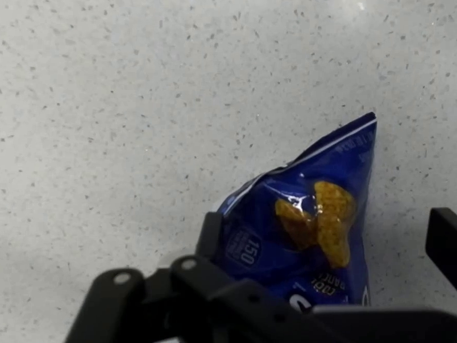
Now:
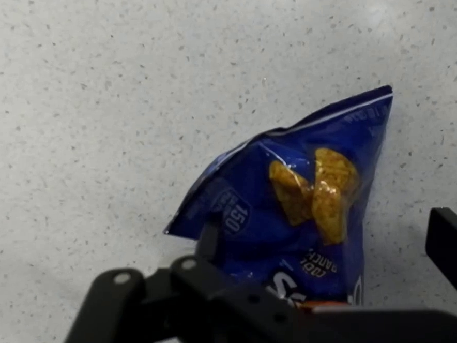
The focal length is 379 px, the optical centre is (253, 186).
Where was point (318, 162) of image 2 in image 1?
[318, 196]
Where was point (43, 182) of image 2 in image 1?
[62, 231]
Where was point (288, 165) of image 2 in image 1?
[292, 202]
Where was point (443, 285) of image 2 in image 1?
[441, 282]
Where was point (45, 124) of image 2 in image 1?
[58, 178]
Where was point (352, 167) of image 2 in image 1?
[348, 195]
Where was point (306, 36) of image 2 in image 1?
[292, 73]
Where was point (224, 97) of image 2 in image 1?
[222, 136]
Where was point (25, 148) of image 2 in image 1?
[41, 202]
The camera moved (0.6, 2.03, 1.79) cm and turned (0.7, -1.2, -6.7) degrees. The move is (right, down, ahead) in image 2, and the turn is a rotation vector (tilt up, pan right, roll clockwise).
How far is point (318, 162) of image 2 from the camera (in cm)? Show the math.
In image 1: (318, 196)
Lens distortion: small
Corrected for the turn = (318, 196) rotated by (-0.7, 1.2, 6.7) degrees = (324, 209)
Parallax in y = 209 − 162 = 47 px
Pixels from centre = 209 − 186 = 23 px
Depth = (focal length × move down − pixels from centre × move ahead) / parallax = (379 × 2.03 − 23 × 1.79) / 47 = (769.37 − 41.17) / 47 = 728.2 / 47 = 15.5 cm
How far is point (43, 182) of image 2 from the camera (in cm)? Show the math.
In image 1: (62, 231)
Lens distortion: small
Corrected for the turn = (62, 231) rotated by (-0.7, 1.2, 6.7) degrees = (67, 213)
Parallax in y = 213 − 182 = 31 px
Pixels from centre = 213 − 186 = 27 px
Depth = (focal length × move down − pixels from centre × move ahead) / parallax = (379 × 2.03 − 27 × 1.79) / 31 = (769.37 − 48.33) / 31 = 721.04 / 31 = 23.3 cm
